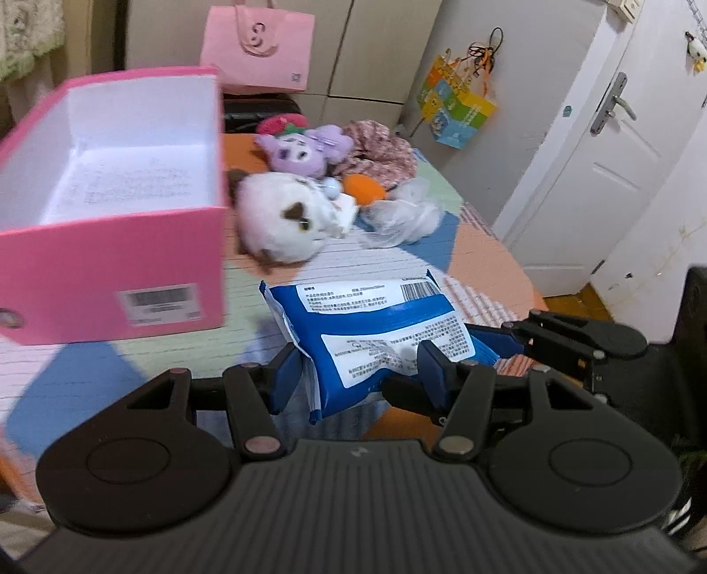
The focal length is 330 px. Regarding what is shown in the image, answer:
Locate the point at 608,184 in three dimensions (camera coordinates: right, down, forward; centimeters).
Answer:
(88.8, -31.1, 88.4)

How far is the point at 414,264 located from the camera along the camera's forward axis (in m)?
0.323

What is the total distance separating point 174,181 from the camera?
1.011ft

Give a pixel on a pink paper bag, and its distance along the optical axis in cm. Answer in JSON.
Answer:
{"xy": [256, 57], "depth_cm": 72.8}

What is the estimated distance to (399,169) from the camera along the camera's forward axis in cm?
36.9

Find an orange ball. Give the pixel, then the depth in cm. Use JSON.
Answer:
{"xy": [364, 190], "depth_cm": 33.3}

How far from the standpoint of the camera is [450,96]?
2.743ft

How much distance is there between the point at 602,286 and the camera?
1361mm

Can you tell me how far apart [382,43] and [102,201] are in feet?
3.505

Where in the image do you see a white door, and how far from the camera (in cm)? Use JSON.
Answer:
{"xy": [587, 145], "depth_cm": 73.0}

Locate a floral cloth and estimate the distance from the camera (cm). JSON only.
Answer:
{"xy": [380, 151], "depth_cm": 37.4}

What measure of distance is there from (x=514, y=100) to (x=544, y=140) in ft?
0.508

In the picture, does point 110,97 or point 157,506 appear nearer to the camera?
point 157,506

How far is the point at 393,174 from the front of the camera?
0.365 meters

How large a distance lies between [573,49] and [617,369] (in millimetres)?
827

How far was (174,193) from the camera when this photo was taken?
0.294m

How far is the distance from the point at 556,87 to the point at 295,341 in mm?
869

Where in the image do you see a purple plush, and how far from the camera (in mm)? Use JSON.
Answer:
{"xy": [301, 147], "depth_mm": 348}

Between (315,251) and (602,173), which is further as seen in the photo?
(602,173)

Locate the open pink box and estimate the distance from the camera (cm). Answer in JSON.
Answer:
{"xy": [114, 220], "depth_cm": 12.1}

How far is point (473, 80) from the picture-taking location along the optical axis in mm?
803

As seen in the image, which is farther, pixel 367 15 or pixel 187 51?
pixel 367 15

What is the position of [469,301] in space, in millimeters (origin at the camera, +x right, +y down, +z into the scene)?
(109, 28, 308)
